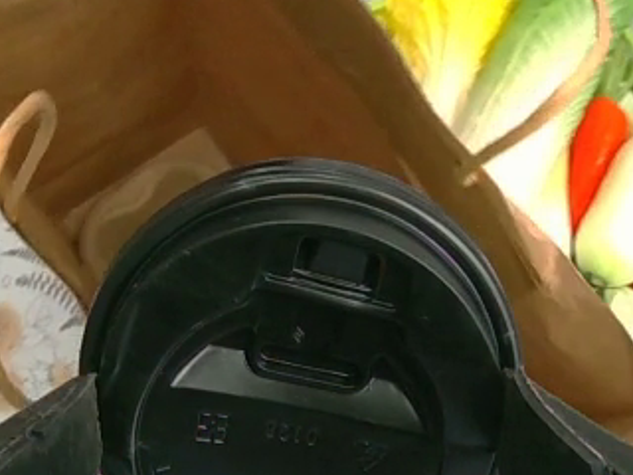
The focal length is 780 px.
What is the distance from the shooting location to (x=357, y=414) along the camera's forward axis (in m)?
0.143

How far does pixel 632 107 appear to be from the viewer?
2.029ft

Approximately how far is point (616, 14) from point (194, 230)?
519 millimetres

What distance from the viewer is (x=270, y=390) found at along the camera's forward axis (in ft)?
0.463

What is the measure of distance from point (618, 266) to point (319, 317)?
0.435 m

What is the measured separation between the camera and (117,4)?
334mm

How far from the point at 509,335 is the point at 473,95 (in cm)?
43.1

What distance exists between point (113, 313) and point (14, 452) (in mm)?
42

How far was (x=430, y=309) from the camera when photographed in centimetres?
13.8

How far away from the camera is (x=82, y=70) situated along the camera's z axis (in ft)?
1.165

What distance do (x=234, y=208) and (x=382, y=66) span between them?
0.139 metres

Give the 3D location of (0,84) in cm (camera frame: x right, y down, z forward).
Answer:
(-13.0, -6.3, 32.2)

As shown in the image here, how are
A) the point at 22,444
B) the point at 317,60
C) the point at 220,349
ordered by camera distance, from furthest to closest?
the point at 317,60, the point at 220,349, the point at 22,444

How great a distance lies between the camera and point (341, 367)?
14.2 cm

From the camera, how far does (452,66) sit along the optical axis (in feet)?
1.898

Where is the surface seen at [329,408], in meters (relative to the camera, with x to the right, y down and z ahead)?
(0.002, 0.032, 0.142)

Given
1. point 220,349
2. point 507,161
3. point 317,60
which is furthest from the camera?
point 507,161

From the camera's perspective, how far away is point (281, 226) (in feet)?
0.439

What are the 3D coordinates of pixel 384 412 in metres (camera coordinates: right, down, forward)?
(0.013, 0.033, 0.143)

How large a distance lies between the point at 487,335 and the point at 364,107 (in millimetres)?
164

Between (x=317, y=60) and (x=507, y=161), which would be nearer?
(x=317, y=60)

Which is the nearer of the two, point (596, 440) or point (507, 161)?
point (596, 440)

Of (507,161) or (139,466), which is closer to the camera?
(139,466)
